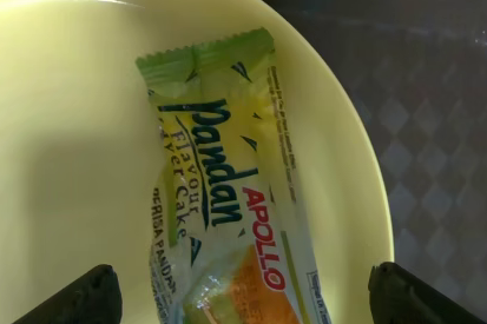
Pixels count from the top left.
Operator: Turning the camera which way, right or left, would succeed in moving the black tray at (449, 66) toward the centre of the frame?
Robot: right
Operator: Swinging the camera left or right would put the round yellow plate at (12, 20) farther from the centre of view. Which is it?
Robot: right
